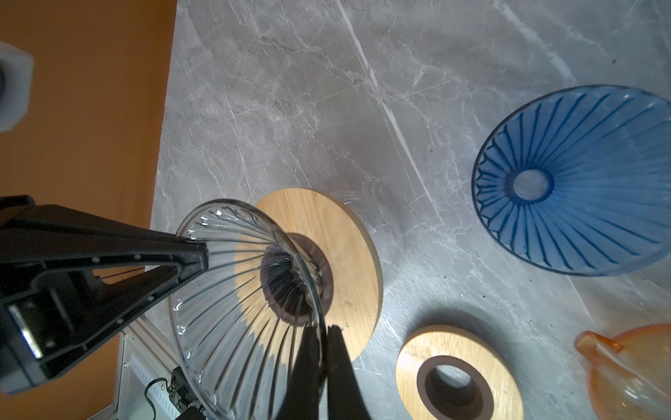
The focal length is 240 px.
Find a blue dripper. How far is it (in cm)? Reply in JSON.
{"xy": [581, 182], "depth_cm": 17.5}
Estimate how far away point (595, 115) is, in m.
0.133
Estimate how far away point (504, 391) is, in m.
0.190
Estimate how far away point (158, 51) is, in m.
0.445
